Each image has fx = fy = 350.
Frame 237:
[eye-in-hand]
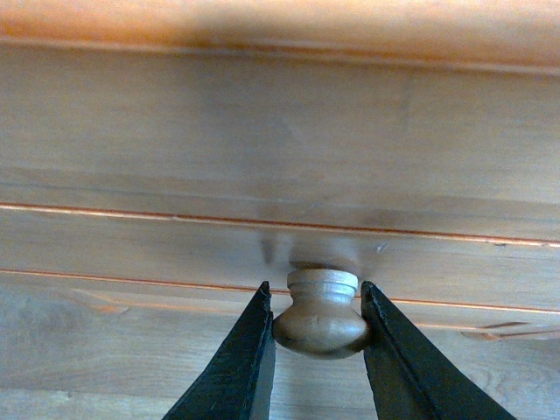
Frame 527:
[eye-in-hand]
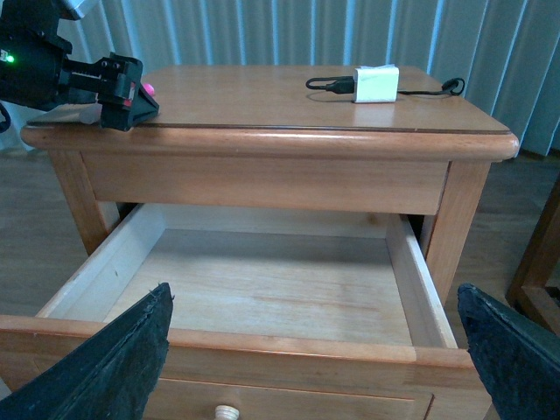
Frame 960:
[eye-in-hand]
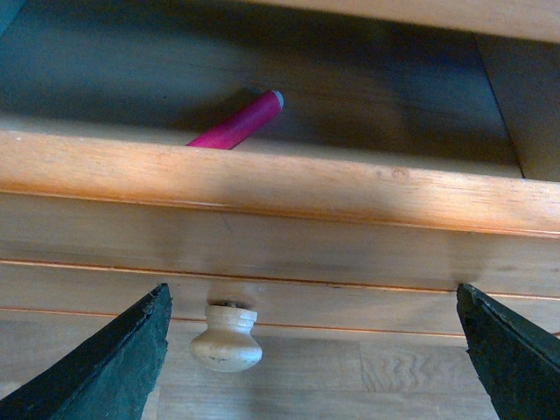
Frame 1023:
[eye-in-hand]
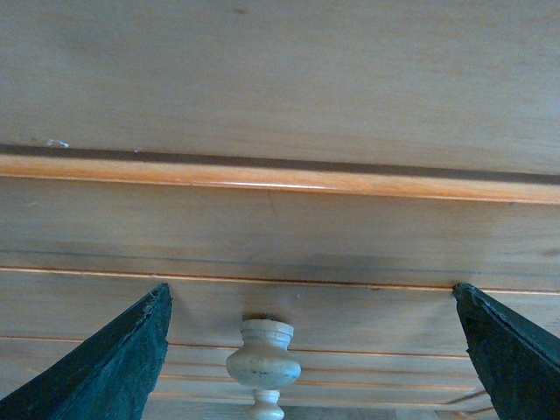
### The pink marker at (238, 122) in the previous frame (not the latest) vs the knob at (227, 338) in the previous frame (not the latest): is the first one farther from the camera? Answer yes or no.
Yes.

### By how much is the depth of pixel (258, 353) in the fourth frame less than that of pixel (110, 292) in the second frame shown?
283 mm.

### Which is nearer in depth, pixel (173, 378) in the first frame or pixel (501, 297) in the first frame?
Pixel (501, 297) in the first frame.

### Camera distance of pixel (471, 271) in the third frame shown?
~91 mm.

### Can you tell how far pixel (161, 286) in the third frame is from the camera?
~90 mm.

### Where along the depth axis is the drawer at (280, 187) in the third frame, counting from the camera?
~66 mm.

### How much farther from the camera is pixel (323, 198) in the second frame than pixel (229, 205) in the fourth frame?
289 mm.

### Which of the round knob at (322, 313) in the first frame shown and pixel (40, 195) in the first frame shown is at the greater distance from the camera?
The round knob at (322, 313) in the first frame shown.

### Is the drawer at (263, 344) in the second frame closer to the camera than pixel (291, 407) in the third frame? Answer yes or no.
Yes.

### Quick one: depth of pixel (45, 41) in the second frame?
~259 mm.

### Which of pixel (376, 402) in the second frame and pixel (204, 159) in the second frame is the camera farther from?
Pixel (204, 159) in the second frame.

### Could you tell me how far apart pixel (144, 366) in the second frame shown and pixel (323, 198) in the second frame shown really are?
~290 mm.

